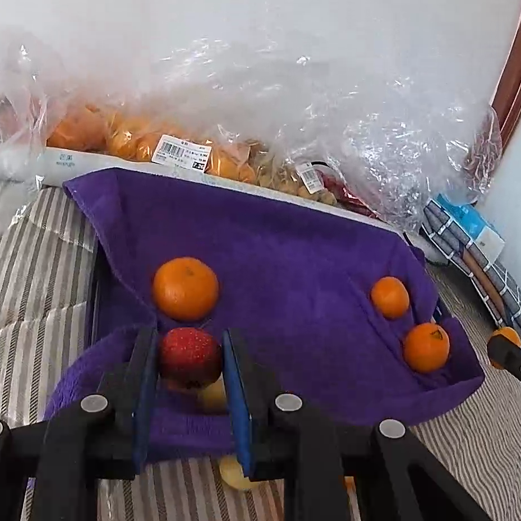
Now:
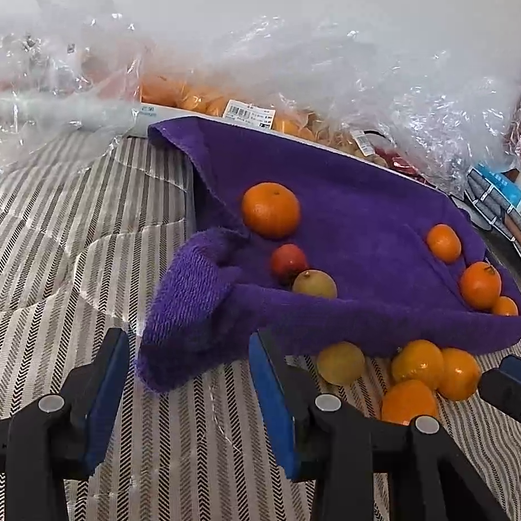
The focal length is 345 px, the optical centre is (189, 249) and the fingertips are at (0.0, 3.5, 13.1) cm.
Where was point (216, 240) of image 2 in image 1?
[113, 345]
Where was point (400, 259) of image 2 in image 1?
[338, 320]
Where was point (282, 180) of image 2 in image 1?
[206, 243]
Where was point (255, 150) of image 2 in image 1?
[180, 205]
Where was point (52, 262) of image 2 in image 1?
out of view
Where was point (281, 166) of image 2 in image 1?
[210, 220]
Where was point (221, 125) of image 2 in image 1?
[144, 176]
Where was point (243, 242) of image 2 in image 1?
[149, 332]
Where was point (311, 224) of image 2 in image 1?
[240, 286]
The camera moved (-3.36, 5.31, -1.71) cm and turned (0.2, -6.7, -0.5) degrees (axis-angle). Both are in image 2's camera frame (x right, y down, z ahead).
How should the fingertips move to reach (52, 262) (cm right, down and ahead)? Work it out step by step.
Same point in image 1: out of view, so can't triangulate
Depth ≈ 18.7 cm
Right of the camera ≈ -7.9 cm
Down from the camera ≈ 0.8 cm
Offset = (right, down, depth) - fingertips = (-7.9, 0.8, 18.7) - (0.0, 3.5, 13.1) = (-7.9, -2.7, 5.6) cm
Is that point where the fingertips would close? no
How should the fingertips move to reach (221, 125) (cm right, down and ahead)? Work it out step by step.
Same point in image 1: (144, 176)
Lens distortion: too large to triangulate
Depth ≈ 29.7 cm
Right of the camera ≈ 2.9 cm
Down from the camera ≈ -11.2 cm
Offset = (right, down, depth) - fingertips = (2.9, -11.2, 29.7) - (0.0, 3.5, 13.1) = (2.9, -14.7, 16.6) cm
Is that point where the fingertips would close? no
